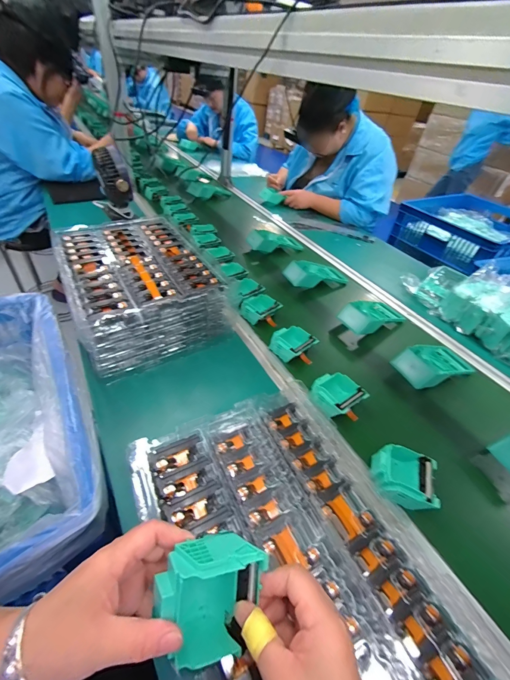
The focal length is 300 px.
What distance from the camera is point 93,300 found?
50.4 centimetres

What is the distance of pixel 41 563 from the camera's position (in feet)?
1.020

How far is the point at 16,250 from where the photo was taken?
1427mm

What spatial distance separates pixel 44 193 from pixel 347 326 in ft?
4.437

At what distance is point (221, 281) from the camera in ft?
1.853

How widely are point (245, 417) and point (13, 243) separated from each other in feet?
5.087

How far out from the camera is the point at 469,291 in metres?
0.764

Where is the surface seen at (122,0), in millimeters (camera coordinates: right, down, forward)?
(-478, -1222, 1069)

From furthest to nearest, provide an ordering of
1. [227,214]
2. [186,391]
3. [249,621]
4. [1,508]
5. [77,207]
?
1. [227,214]
2. [77,207]
3. [186,391]
4. [1,508]
5. [249,621]

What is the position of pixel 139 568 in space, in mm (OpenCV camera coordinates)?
(-94, 187, 243)

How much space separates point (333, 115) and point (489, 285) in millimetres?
835

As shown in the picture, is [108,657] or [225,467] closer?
[108,657]

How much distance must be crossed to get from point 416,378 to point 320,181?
1067 millimetres

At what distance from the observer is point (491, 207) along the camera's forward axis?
1.850 m

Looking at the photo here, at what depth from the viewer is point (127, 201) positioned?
0.888 m

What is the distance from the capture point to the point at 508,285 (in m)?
0.803

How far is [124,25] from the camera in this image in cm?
96.9

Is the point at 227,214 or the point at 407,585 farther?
the point at 227,214

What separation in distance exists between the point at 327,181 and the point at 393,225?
1.652ft

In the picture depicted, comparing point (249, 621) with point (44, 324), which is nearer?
point (249, 621)

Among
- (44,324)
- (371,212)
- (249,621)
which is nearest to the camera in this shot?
(249,621)

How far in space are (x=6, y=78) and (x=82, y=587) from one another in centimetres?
159.5

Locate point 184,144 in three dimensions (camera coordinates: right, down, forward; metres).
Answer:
(-0.451, -1.242, 1.891)
